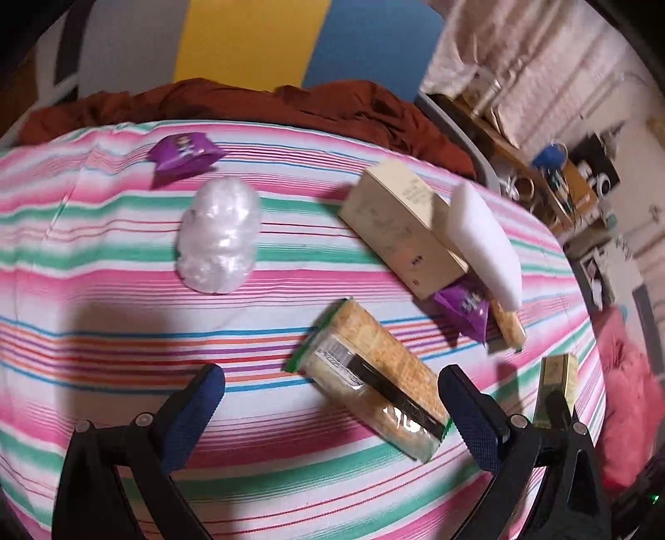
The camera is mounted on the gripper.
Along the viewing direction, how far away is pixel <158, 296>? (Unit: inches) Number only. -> 4.8
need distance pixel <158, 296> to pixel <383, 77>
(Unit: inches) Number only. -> 33.0
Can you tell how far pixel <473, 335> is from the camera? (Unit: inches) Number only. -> 6.8
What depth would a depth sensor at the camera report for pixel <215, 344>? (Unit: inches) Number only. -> 4.9
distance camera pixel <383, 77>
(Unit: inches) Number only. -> 22.4
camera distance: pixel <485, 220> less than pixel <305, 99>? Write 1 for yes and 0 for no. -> 1
